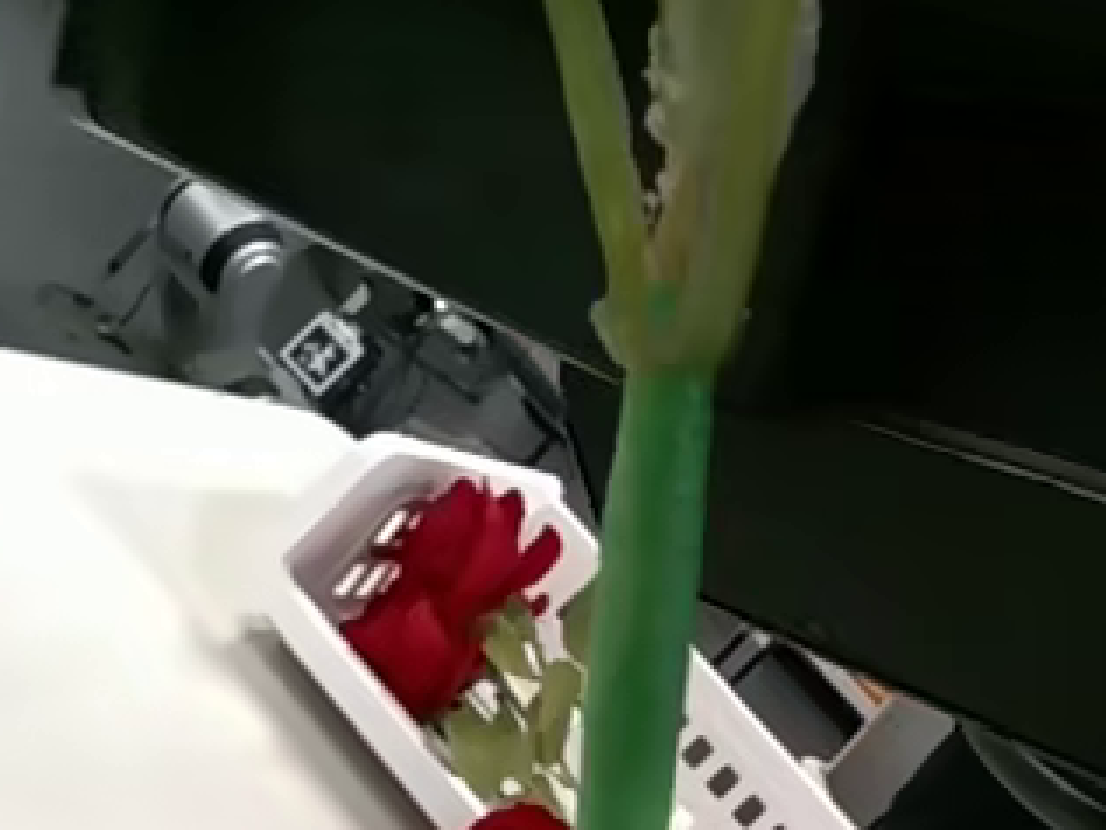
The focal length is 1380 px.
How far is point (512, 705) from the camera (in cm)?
74.9
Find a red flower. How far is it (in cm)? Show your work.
Position in the image: (460, 558)
Endpoints: (375, 667), (524, 518)
Size in the image = √((524 − 375)² + (667 − 518)²) = 211 px
True size ≈ 11.6 cm
Depth = focal length × true size ÷ size in the image = 1380 × 11.6 ÷ 211 = 75.9 cm
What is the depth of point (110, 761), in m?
0.543
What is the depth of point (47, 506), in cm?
65.4
